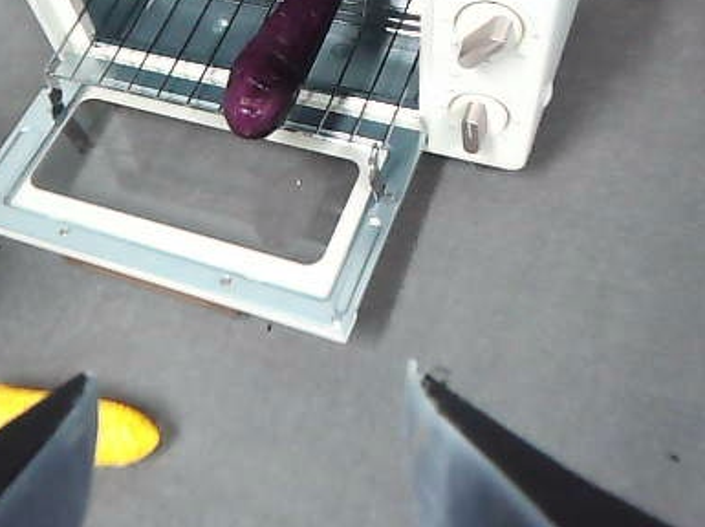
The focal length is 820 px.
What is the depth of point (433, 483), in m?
0.12
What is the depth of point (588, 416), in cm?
48.3
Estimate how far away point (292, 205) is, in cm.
58.7
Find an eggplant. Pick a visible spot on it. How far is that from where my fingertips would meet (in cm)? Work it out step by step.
Where the fingertips would meet: pixel (257, 392), depth ≈ 13.4 cm
Eggplant: pixel (270, 70), depth ≈ 49.2 cm
Forward = object depth − fingertip depth = 49.2 − 13.4 = 35.8 cm
Right of the fingertips ≈ 0.7 cm
Down from the fingertips ≈ -12.3 cm
Total distance = √(forward² + right² + down²) = √(35.8² + 0.7² + (-12.3)²) = 37.9 cm
